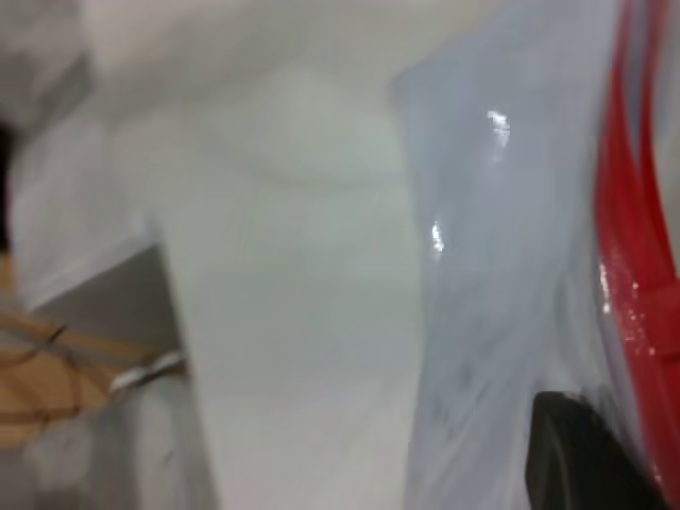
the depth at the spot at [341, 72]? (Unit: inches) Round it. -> About 17 in.
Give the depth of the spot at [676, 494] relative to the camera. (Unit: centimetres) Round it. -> 11 cm.
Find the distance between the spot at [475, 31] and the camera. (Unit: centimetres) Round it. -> The depth is 38 cm.
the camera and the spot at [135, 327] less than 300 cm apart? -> yes
